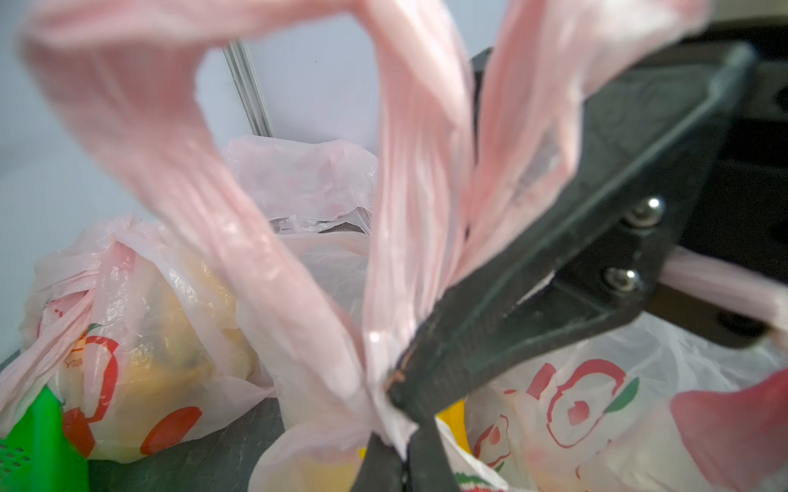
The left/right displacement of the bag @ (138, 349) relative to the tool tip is 0.235 meters to the left.
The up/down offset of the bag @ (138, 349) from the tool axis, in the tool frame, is 0.106 meters down.
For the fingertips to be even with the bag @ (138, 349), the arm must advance 0.120 meters.
